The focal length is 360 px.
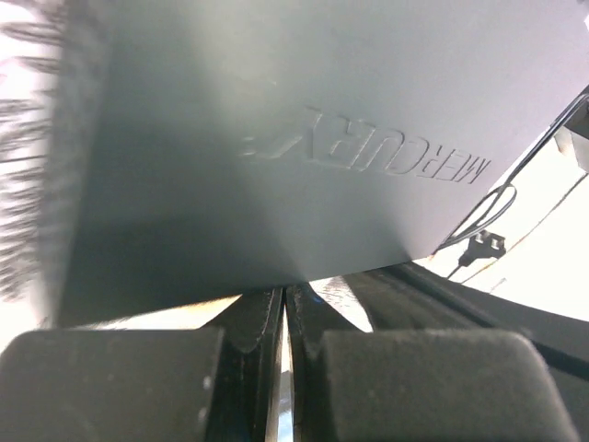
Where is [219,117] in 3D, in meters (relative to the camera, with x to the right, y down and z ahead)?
(-0.012, -0.019, 0.064)

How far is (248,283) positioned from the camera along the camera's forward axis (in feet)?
0.341

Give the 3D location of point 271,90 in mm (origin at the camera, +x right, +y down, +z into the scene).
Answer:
(-3, -24, 66)

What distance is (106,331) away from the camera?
33 mm

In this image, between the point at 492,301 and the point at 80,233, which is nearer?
the point at 80,233

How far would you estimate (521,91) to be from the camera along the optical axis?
0.107m

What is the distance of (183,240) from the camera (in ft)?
0.260

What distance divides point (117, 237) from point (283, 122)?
0.040 m

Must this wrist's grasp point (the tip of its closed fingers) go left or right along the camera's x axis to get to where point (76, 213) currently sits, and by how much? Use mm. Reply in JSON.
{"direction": "left", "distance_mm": 35}

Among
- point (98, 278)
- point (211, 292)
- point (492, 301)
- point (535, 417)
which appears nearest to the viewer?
point (535, 417)

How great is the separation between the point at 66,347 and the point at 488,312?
0.522 feet

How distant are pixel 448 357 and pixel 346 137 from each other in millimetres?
62

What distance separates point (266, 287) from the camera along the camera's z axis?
0.351 feet

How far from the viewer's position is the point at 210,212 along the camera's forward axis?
0.077m

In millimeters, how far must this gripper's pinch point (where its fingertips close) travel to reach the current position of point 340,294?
81

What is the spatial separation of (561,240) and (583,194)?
7.2 cm

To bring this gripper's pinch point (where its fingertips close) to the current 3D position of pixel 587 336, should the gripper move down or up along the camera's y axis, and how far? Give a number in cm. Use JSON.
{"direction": "down", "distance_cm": 2.6}

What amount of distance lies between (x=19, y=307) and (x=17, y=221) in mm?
30

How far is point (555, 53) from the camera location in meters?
0.102

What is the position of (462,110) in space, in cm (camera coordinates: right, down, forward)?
(4.9, -3.2, 10.1)

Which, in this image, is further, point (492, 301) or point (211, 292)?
point (492, 301)

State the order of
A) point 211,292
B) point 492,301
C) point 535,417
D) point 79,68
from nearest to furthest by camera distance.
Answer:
1. point 535,417
2. point 79,68
3. point 211,292
4. point 492,301

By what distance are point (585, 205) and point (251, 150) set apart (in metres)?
0.654

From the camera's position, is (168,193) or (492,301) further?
(492,301)

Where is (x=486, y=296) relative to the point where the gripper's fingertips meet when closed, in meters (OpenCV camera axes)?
(0.088, 0.014, 0.007)

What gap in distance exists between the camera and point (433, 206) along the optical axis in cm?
13.3

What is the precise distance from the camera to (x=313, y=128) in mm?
77
